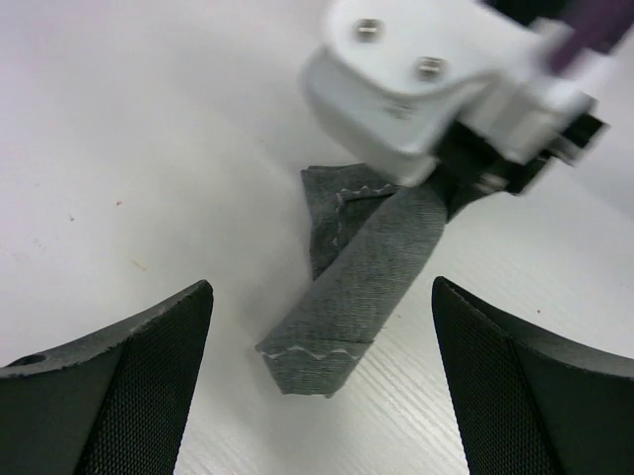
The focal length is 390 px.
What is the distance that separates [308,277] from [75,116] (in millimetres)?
198

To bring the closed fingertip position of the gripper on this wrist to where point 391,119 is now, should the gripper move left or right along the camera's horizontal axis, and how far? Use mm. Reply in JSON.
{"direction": "right", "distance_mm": 18}

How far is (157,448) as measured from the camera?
0.101 metres

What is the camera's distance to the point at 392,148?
0.091 metres

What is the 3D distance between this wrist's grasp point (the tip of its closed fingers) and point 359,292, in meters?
0.062

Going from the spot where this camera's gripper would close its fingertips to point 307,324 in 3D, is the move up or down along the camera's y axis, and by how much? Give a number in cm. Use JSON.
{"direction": "down", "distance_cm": 2.6}

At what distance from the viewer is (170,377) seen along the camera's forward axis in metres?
0.111

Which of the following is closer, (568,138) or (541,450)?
(541,450)

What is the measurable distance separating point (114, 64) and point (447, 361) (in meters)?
0.307

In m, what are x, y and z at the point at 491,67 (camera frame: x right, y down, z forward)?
(0.037, -0.038, 0.086)

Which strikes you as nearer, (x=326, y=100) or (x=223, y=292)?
(x=326, y=100)

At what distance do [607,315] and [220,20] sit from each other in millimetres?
367

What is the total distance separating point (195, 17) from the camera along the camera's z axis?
0.320 metres

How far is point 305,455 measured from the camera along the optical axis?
21.1 centimetres

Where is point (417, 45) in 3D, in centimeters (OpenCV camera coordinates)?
(2.2, -4.5, 9.1)

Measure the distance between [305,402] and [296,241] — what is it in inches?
3.83

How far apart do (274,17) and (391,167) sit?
292 mm

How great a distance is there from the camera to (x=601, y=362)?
7.3 cm

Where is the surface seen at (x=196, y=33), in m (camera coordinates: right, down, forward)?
(-0.101, -0.166, 0.314)

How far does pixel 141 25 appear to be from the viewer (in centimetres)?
31.0

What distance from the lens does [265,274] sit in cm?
24.6

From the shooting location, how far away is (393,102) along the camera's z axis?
0.092 m

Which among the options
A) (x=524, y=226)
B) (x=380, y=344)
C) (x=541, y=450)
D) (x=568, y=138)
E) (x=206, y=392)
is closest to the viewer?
(x=541, y=450)

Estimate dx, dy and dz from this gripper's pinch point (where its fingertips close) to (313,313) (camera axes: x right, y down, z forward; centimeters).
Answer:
(-0.3, 2.0, 5.5)

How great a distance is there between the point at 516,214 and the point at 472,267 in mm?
59

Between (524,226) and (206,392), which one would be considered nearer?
(206,392)

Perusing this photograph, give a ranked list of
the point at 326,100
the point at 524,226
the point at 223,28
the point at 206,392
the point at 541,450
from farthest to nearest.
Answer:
the point at 223,28 → the point at 524,226 → the point at 206,392 → the point at 326,100 → the point at 541,450
